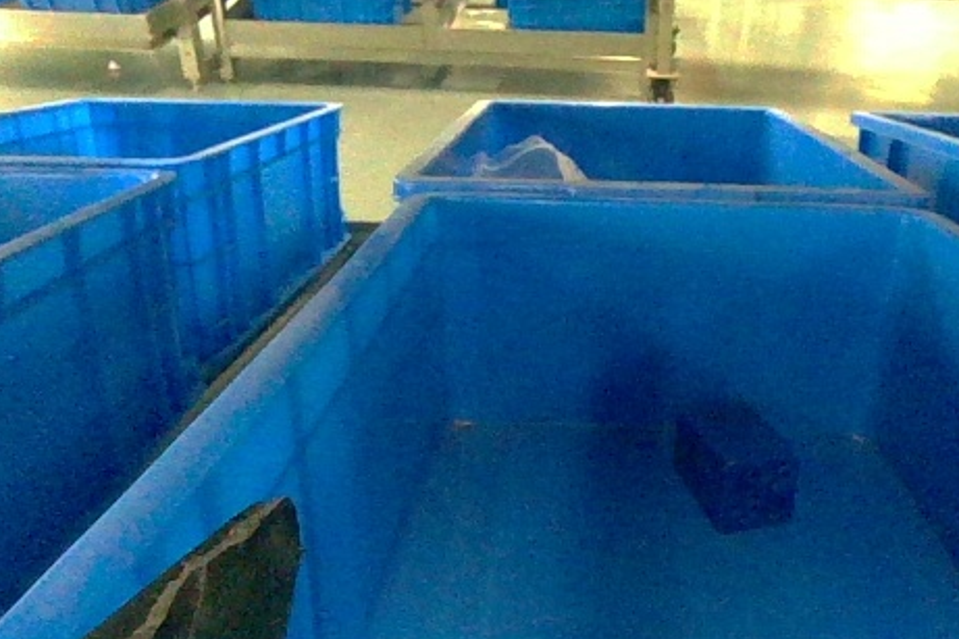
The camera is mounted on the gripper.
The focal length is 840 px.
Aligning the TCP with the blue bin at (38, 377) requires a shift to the left.
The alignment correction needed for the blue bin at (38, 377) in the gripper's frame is 10.6 inches left and 5.9 inches down.
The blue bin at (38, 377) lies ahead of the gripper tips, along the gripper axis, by 10.7 inches.
